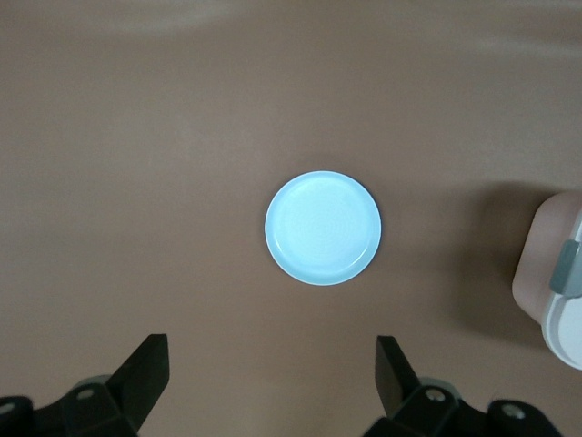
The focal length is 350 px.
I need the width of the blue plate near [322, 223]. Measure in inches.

roughly 7.3 in

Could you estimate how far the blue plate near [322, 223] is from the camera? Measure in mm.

Roughly 579 mm from the viewpoint.

